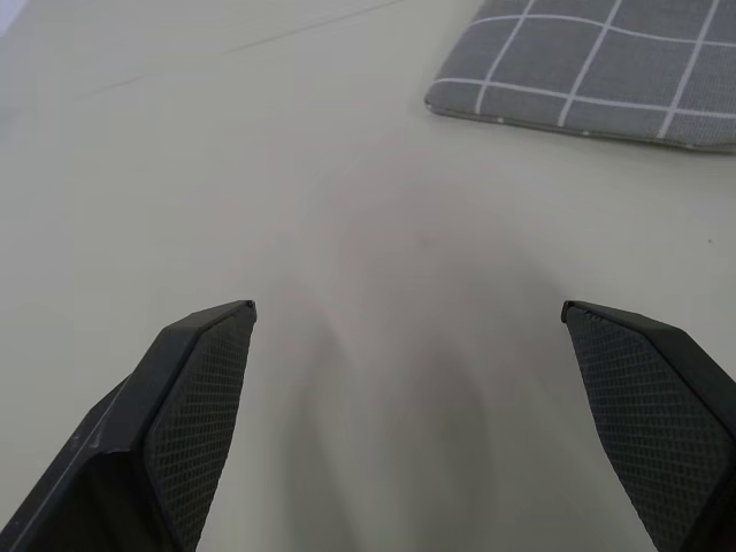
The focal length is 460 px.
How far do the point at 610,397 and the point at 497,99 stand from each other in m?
0.137

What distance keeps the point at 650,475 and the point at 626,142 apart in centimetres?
13.8

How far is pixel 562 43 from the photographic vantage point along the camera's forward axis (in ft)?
0.608

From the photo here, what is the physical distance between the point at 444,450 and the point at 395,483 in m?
0.016

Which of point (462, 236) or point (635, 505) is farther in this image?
point (462, 236)

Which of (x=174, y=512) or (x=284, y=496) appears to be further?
(x=284, y=496)

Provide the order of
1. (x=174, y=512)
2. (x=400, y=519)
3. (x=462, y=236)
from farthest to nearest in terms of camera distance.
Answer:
(x=462, y=236)
(x=400, y=519)
(x=174, y=512)

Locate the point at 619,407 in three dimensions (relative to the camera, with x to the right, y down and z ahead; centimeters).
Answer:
(4.5, 2.3, 8.1)

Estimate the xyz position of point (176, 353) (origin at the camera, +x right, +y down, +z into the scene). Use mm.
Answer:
(-29, 12, 70)

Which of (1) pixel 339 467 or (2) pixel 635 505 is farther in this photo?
(1) pixel 339 467

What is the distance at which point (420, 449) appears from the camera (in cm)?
12.6

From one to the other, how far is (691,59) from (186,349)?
20.0cm

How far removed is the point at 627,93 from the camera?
0.548 feet

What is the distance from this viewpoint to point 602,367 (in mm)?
88

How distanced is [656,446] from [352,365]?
90 mm

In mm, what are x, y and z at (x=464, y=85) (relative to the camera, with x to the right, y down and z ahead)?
(41, -82, 191)

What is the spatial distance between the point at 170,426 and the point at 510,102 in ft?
0.562

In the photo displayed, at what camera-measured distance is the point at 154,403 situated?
0.061m

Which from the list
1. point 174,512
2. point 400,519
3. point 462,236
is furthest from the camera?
point 462,236

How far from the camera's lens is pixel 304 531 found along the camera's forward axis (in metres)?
0.121

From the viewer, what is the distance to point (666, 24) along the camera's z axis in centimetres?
17.8

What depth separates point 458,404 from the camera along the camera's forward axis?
130 mm

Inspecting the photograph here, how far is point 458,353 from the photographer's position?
0.453 feet
